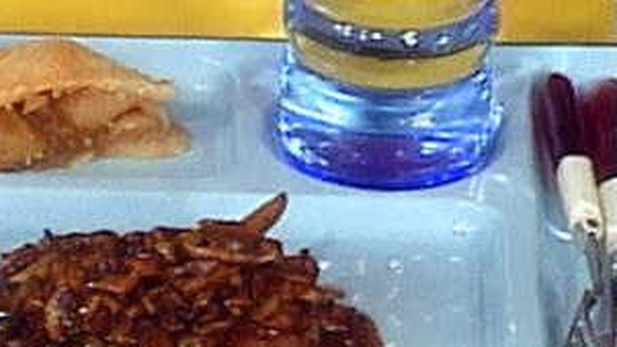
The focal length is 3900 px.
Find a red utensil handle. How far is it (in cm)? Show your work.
Location: (558, 118)
Opposite edges: (550, 74), (564, 157)
Size in pixels = sqrt((564 - 550)^2 + (157 - 74)^2) = 84 px
Physical size ≈ 2.3 cm
Depth = focal length * physical size / size in pixels = 3900 * 2.3 / 84 = 106.8 cm
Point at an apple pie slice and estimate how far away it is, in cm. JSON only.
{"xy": [11, 107], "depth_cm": 110.1}
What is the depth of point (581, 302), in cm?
103.9
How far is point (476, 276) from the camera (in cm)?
107.2
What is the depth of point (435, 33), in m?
1.090
